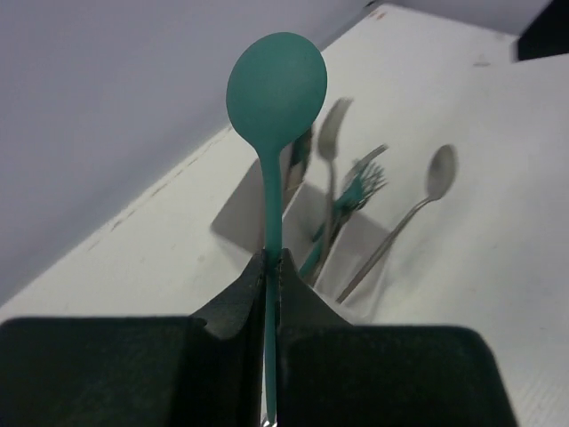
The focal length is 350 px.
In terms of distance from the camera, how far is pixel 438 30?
2.098 feet

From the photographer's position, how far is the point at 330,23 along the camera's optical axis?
695 mm

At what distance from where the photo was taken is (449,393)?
0.036 metres

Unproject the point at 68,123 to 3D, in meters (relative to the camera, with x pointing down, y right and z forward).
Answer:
(-0.118, -0.280, 0.433)

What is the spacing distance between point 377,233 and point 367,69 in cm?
38.2

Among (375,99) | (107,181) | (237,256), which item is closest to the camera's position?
(237,256)

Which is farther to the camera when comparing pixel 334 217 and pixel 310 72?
pixel 334 217

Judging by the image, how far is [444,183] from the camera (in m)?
0.311

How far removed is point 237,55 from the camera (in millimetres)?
570

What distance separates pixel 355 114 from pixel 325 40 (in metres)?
0.230

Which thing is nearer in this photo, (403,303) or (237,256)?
(237,256)

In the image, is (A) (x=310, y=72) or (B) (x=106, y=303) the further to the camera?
(B) (x=106, y=303)

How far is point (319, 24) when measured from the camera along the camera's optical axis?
0.674 metres

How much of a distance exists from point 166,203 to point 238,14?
1.019 ft

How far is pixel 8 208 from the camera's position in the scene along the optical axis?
433 millimetres

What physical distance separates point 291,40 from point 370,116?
431 millimetres

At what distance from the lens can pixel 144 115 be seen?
1.651ft

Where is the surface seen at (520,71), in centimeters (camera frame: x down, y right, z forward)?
(-23.1, 36.7, 54.6)

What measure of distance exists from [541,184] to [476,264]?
0.147m

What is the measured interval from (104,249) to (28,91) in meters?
0.211

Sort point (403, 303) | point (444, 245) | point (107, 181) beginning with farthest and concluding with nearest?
point (107, 181)
point (444, 245)
point (403, 303)

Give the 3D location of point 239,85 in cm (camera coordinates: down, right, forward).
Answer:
(-5.1, -2.0, 13.5)

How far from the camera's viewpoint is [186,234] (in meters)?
0.469
